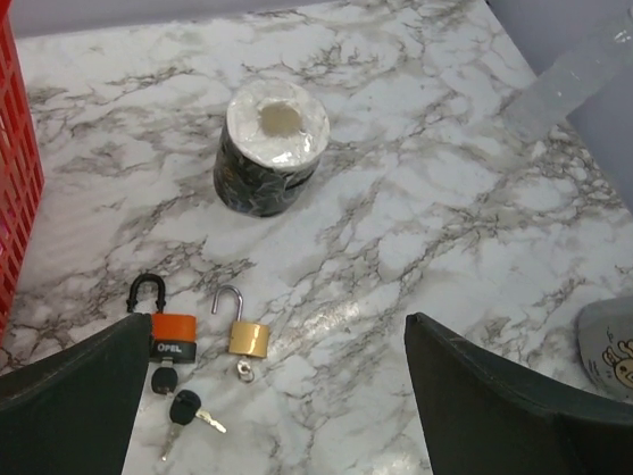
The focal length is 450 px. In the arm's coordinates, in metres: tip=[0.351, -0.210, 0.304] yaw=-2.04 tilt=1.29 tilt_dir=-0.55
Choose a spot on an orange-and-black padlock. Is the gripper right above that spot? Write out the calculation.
Orange-and-black padlock: at (173, 330)
Where the gripper would land: (203, 407)
Error right in the picture ≈ -0.033 m
Error up in the picture ≈ 0.064 m
Picture right, in the arm's axes = (cos(yaw), sin(yaw)) = (cos(-2.04), sin(-2.04)) = (-0.452, -0.892)
Picture up, in the arm's axes = (-sin(yaw), cos(yaw)) = (0.892, -0.452)
Move = error right × picture right + error up × picture up = -0.033 × (-0.452, -0.892) + 0.064 × (0.892, -0.452) = (0.072, 0.001) m
Target = tip + move = (0.351, -0.210) + (0.072, 0.001) = (0.423, -0.209) m
Distance to move = √(0.072² + 0.001²) = 0.072 m
Lined up (within 0.02 m)? 0.072 ≥ 0.02, so no
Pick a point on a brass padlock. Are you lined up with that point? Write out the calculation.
Brass padlock: at (249, 335)
Where the gripper would land: (203, 407)
Error right in the picture ≈ 0.037 m
Error up in the picture ≈ 0.065 m
Picture right, in the arm's axes = (cos(yaw), sin(yaw)) = (cos(-2.04), sin(-2.04)) = (-0.452, -0.892)
Picture up, in the arm's axes = (-sin(yaw), cos(yaw)) = (0.892, -0.452)
Move = error right × picture right + error up × picture up = 0.037 × (-0.452, -0.892) + 0.065 × (0.892, -0.452) = (0.041, -0.062) m
Target = tip + move = (0.351, -0.210) + (0.041, -0.062) = (0.392, -0.272) m
Distance to move = √(0.041² + (-0.062)²) = 0.074 m
Lined up (within 0.02 m)? 0.074 ≥ 0.02, so no
